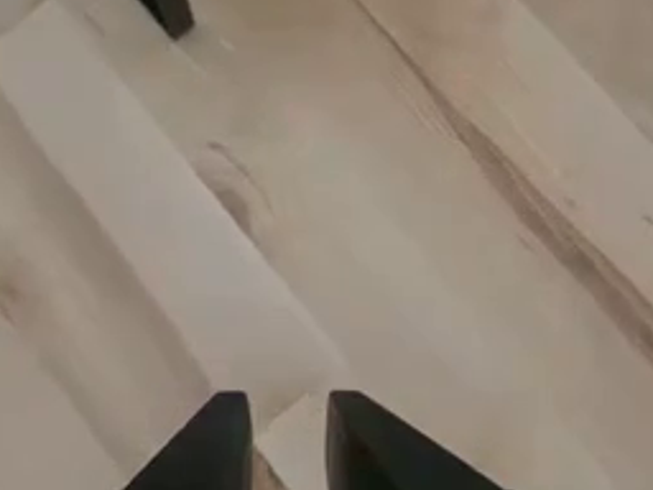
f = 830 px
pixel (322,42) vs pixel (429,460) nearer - Pixel (429,460).
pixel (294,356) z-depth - 312 mm.
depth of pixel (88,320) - 312 mm.
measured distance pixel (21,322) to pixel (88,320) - 27 mm.
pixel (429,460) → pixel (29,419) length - 256 mm.
